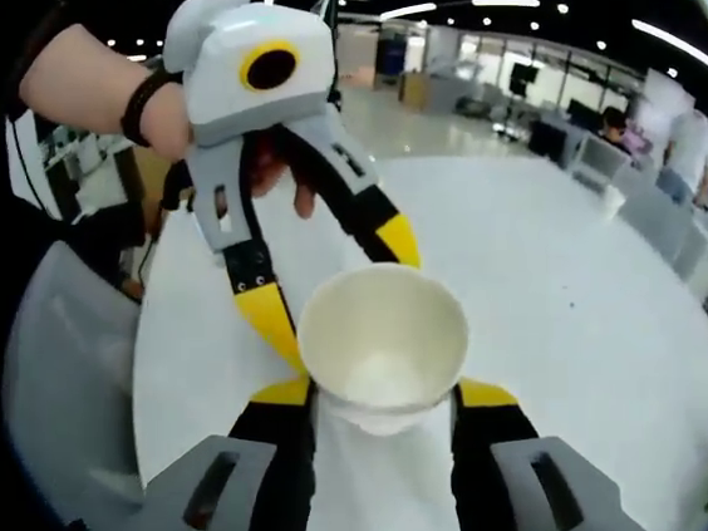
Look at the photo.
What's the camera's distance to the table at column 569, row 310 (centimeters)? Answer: I'd say 28.5cm.
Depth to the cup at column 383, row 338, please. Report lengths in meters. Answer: Roughly 0.141m.
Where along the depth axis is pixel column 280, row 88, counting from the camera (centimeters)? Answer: About 10.4cm from the camera.
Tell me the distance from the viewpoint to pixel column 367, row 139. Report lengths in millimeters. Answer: Around 3119mm.
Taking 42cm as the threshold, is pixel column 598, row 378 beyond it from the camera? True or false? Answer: false
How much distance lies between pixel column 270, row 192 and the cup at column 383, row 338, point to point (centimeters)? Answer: Straight line: 44.0cm.
